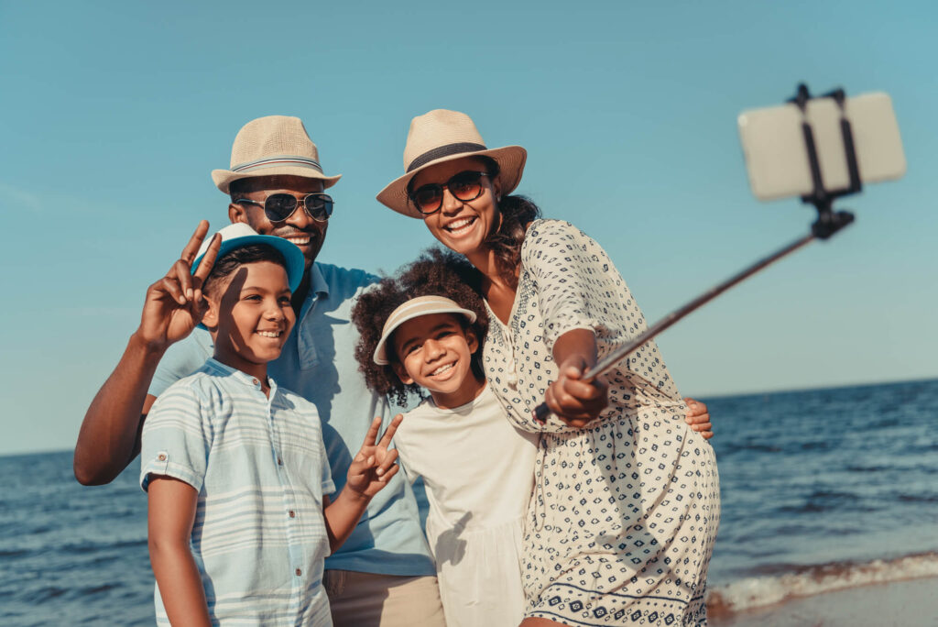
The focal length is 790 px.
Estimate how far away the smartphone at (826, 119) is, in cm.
163.4
